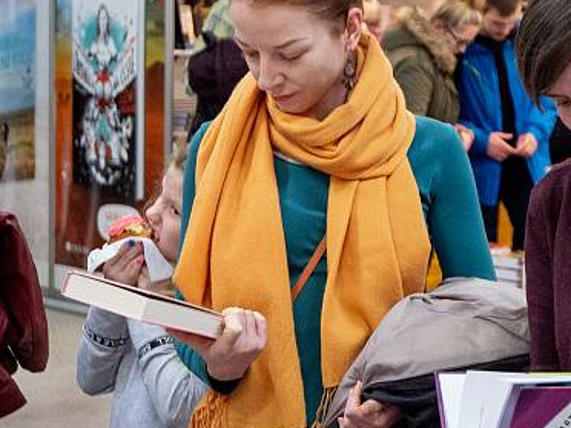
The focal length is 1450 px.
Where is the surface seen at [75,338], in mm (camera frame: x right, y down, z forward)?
(-1084, 644, 7491)

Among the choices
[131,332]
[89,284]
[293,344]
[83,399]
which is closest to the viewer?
[89,284]

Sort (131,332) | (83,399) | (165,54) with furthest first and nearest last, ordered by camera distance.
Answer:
1. (165,54)
2. (83,399)
3. (131,332)

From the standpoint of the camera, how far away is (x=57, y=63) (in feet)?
26.4

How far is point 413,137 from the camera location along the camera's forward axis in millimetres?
2299

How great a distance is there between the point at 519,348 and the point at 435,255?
0.94 ft

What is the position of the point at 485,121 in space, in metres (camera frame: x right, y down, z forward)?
(1.08, -0.50, 7.80)

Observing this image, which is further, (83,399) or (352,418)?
(83,399)

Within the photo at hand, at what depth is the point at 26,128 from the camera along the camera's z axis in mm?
8248

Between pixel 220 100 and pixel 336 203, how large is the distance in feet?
13.4

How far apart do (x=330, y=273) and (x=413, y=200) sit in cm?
19

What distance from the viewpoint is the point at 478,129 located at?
25.5 feet

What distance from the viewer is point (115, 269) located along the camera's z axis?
2.62 meters

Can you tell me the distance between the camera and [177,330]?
204cm

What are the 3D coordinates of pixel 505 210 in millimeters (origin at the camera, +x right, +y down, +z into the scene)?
(1315, -18, 8610)

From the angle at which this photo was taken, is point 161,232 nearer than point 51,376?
Yes

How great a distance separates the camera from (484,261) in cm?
231

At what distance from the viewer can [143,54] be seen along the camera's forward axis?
7.51 m

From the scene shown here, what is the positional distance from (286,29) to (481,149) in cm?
571

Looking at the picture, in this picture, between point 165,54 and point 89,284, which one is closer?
point 89,284

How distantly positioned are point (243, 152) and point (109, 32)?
18.3ft

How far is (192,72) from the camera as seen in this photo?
20.6 feet

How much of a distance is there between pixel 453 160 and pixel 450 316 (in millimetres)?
329
